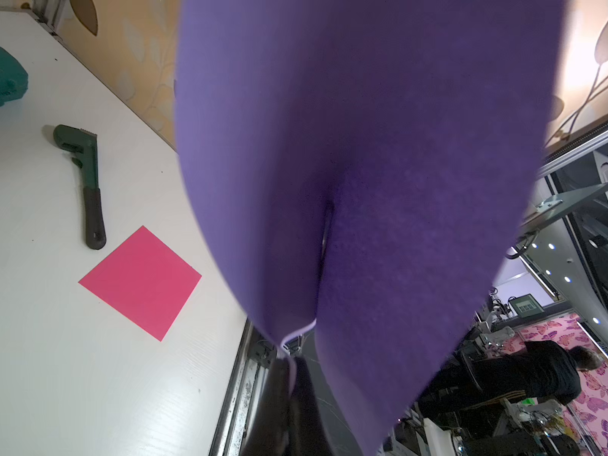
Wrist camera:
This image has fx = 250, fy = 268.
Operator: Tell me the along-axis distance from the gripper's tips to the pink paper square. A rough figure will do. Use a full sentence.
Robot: The remaining forward travel before the fingers are even with the pink paper square is 29cm.
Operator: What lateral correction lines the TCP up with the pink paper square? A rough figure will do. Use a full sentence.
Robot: The lateral shift required before the jaws line up with the pink paper square is 25cm to the left.
